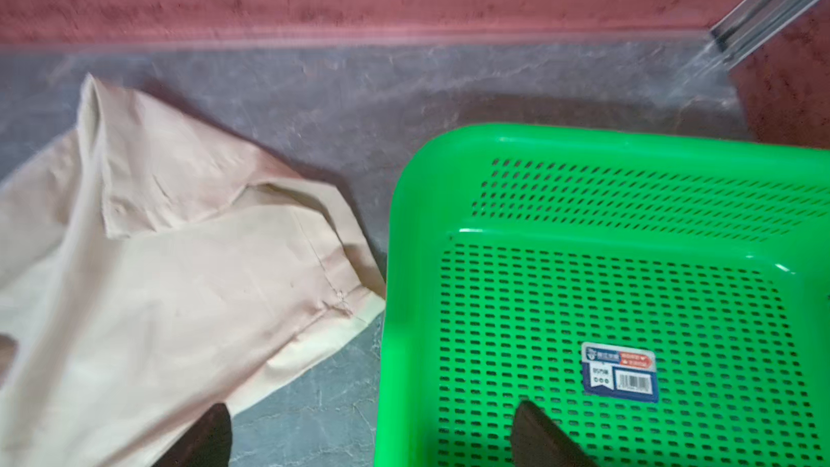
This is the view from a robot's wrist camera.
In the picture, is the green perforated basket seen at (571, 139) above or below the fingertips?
Above

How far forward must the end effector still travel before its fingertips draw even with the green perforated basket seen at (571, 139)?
About 15.4 centimetres

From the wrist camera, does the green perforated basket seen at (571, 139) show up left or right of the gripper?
Right

